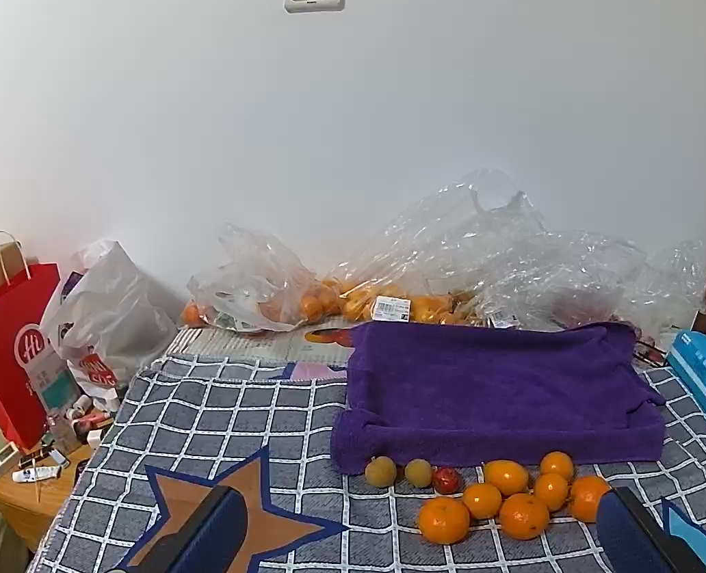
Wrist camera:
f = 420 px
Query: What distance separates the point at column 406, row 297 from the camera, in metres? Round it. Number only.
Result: 0.61
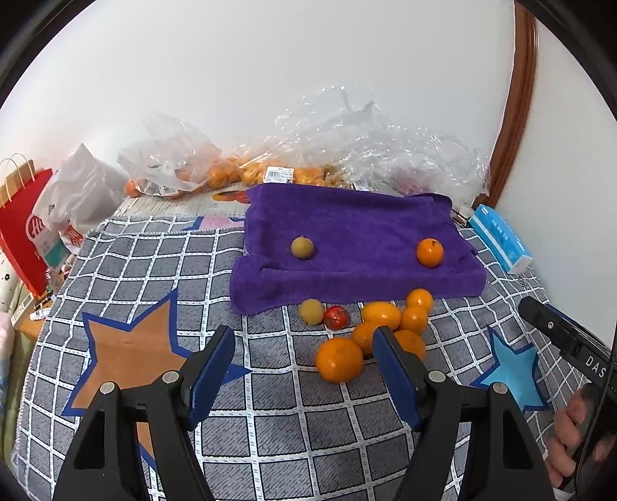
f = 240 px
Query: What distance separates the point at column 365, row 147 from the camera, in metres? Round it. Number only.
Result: 0.41
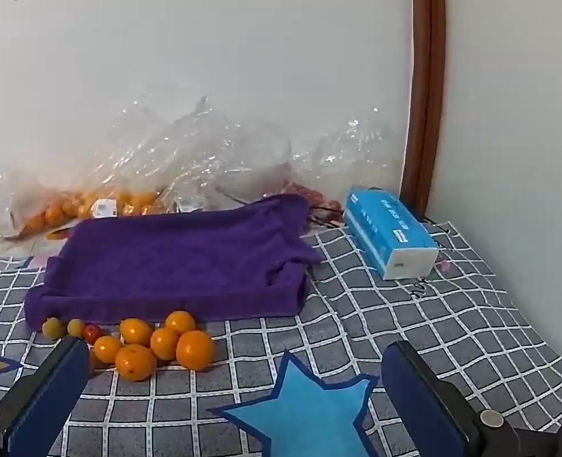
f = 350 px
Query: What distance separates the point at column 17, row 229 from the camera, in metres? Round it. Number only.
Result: 0.50
